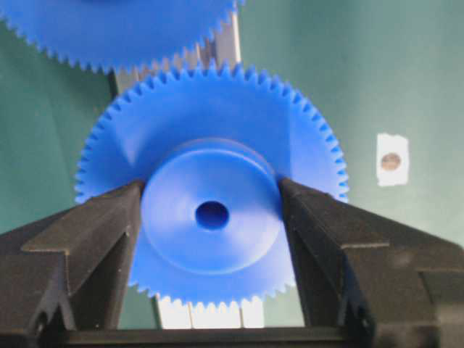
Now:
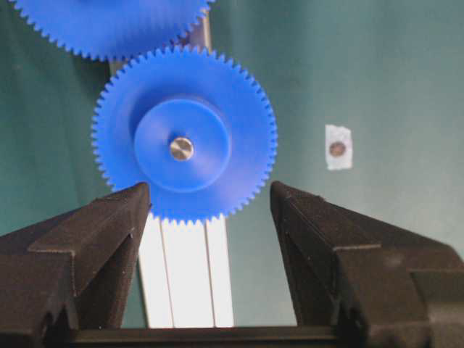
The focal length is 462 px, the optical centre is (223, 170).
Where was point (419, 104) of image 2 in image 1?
out of view
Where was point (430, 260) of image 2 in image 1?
on the gripper
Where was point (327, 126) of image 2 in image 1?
[379, 135]
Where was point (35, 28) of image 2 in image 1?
[18, 34]
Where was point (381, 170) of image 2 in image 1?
[442, 184]
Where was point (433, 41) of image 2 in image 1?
out of view
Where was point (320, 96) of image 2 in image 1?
[371, 99]
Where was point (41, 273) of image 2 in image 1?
on the gripper
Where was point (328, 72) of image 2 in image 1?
[381, 70]
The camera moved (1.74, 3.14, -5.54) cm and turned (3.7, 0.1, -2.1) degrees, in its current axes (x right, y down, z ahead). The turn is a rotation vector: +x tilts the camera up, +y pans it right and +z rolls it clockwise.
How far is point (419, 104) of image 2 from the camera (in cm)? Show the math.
In image 1: out of view, so can't triangulate
Estimated depth ≈ 31.5 cm
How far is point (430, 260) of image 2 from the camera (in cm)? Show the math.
In image 1: it moves with the camera, so can't triangulate
Estimated depth ≈ 8.9 cm
